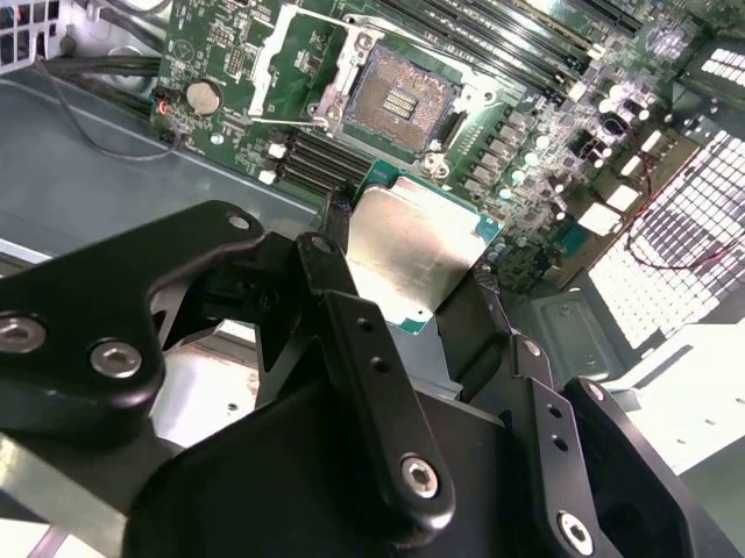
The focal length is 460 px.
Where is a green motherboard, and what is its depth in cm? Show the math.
Location: (503, 101)
Edge pixels: (185, 145), (674, 145)
Size in pixels = 674 - 185 = 489 px
Real size ≈ 31.6 cm
Distance = focal length × real size / size in pixels = 460 × 31.6 / 489 = 29.7 cm
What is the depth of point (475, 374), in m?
0.128
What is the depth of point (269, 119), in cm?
29.9
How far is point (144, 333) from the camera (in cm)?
6.8
